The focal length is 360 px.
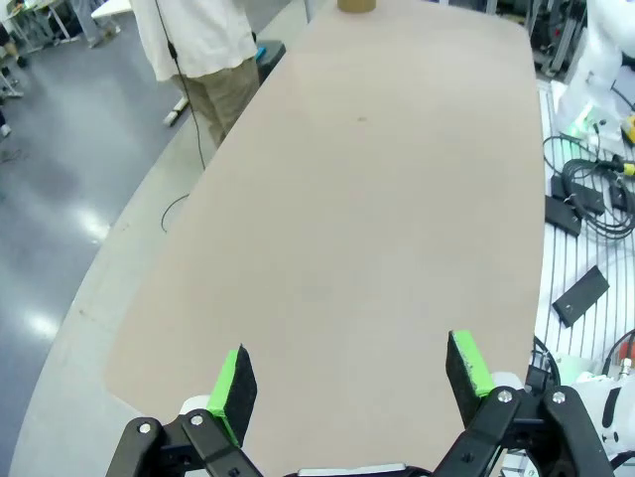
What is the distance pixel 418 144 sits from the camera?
1.999 feet

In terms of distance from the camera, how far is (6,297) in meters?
1.626

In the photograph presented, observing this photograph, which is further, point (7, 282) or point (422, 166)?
point (7, 282)

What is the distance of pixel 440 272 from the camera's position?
19.58 inches

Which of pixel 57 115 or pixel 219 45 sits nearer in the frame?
pixel 219 45

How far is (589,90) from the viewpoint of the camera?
0.672 meters

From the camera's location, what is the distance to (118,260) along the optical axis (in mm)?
1619

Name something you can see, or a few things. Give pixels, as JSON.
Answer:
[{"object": "tape roll", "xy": [357, 5]}]

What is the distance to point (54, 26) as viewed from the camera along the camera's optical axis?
297.4 cm

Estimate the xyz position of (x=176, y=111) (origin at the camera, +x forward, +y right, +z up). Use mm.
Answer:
(2083, -890, 832)

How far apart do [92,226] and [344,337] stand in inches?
72.53

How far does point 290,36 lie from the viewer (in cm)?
245.2

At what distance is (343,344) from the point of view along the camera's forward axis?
46.6cm

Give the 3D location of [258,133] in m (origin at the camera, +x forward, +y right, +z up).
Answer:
(0.661, -0.109, 0.207)

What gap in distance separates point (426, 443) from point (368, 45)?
82.0 centimetres

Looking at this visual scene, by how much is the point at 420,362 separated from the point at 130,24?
4.178 m

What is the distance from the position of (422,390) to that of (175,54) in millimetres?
1149

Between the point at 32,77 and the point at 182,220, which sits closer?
the point at 182,220
